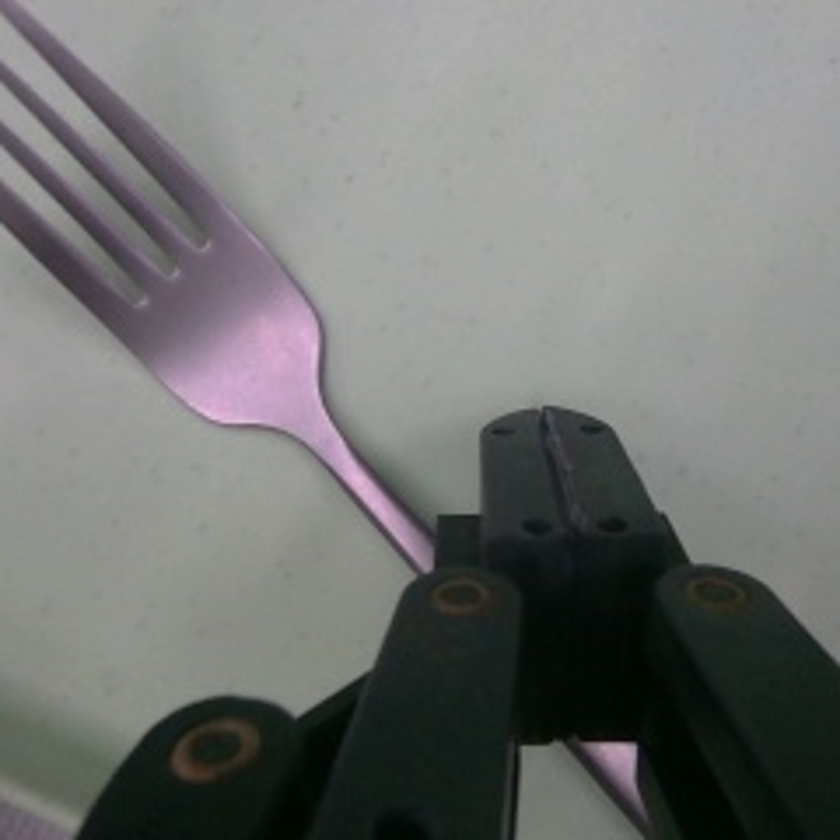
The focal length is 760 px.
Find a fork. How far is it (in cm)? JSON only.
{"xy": [215, 320], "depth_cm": 11.1}
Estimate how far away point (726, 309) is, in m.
0.115
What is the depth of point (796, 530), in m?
0.115
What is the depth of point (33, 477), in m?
0.108
